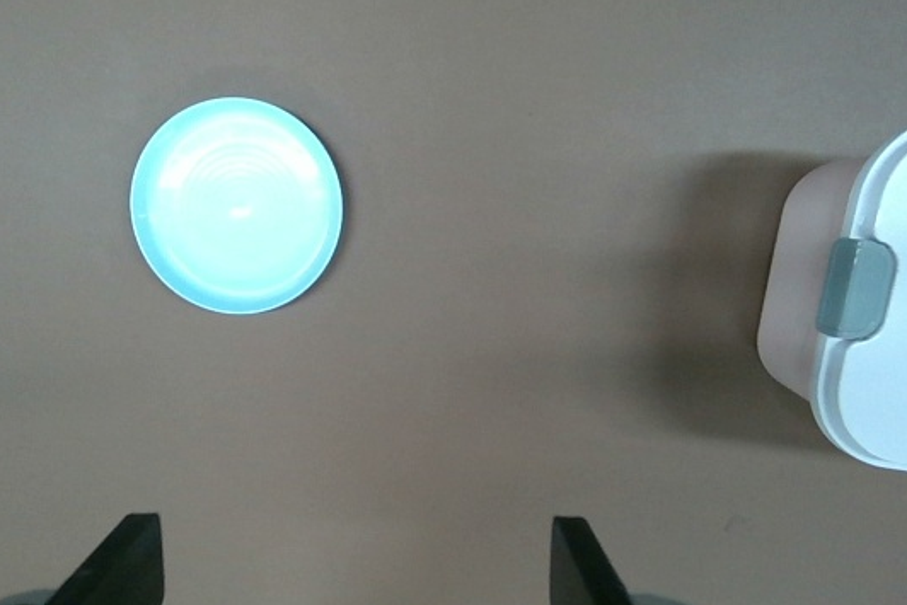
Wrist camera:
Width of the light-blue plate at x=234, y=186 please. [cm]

Approximately 18.3 cm.

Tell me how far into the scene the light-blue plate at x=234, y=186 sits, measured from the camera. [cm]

It's about 57.5 cm away.

